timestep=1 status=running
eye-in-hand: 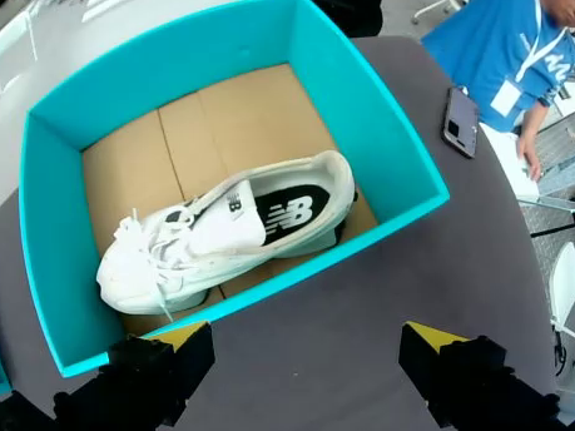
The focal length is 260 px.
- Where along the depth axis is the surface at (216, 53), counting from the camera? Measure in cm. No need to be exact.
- Approximately 29 centimetres
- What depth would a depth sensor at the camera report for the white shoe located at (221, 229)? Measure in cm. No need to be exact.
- Approximately 21 centimetres
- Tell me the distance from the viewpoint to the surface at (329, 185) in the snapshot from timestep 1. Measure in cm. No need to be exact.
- Approximately 27 centimetres
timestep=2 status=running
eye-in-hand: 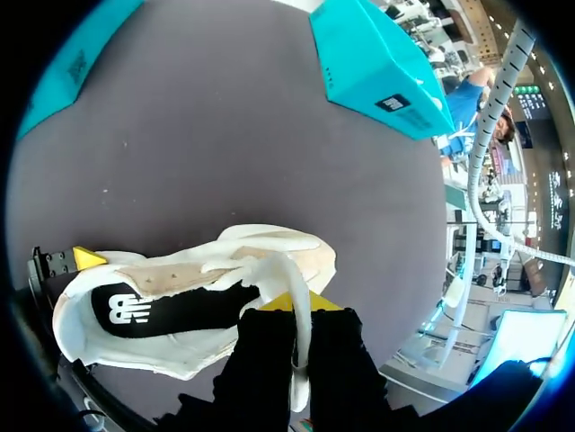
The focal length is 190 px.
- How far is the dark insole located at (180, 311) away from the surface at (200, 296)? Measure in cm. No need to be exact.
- Approximately 3 centimetres
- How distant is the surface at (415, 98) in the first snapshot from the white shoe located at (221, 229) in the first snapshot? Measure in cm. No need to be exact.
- Approximately 39 centimetres
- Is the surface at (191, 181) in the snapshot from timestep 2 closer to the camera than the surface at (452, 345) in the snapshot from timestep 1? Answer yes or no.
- No
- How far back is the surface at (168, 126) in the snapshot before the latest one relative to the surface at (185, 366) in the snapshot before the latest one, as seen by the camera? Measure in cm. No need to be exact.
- Approximately 25 centimetres
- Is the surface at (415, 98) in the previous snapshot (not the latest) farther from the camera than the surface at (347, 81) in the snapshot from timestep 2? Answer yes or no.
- Yes
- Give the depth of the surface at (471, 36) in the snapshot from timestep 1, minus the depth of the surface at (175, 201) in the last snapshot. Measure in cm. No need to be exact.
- 29 centimetres
